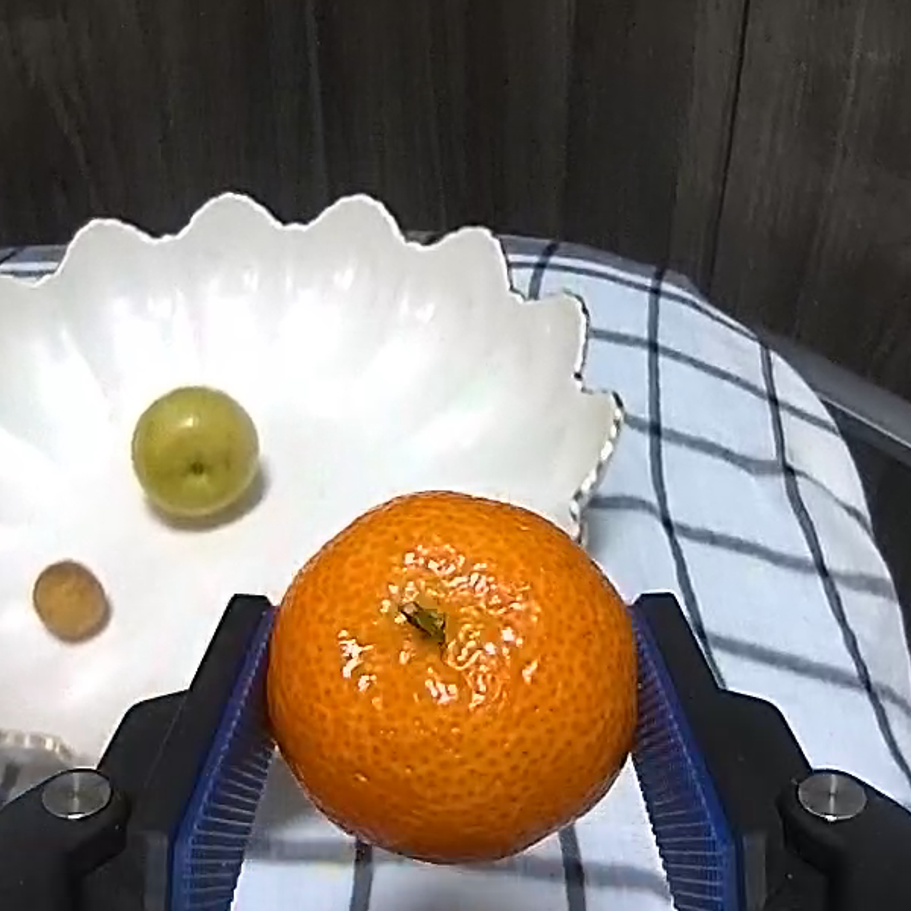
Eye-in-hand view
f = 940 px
3D distance between the white scalloped bowl seen at (381, 363) and the green fruit seen at (196, 445): 10 cm
the green fruit seen at (196, 445) width: 5 cm
greater camera distance (the white scalloped bowl seen at (381, 363), the green fruit seen at (196, 445)): the white scalloped bowl
